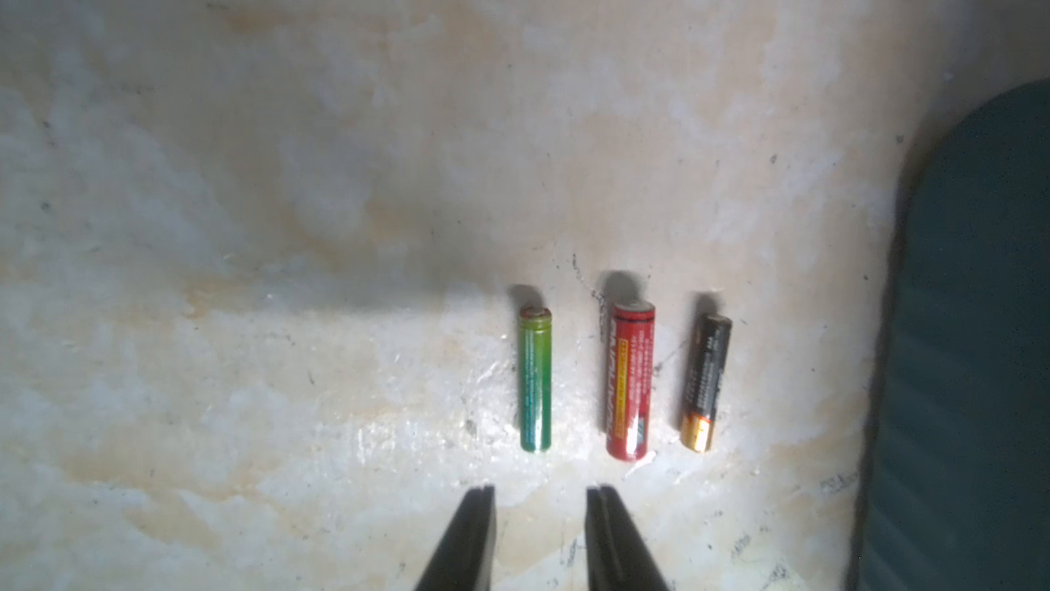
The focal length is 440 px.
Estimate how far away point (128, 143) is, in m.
0.12
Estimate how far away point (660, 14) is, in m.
0.13
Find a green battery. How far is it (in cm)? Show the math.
Pixel: (535, 318)
Edge pixels: (535, 306), (535, 450)
Size in the image = 450 - 306 = 144 px
Actual size ≈ 4.4 cm
Depth = focal length * actual size / size in the image = 440 * 4.4 / 144 = 13.4 cm
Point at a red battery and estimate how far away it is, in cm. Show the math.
Pixel: (631, 346)
Edge pixels: (625, 460), (633, 301)
Size in the image = sqrt((633 - 625)^2 + (460 - 301)^2) = 159 px
Actual size ≈ 4.8 cm
Depth = focal length * actual size / size in the image = 440 * 4.8 / 159 = 13.3 cm
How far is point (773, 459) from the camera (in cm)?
16.3
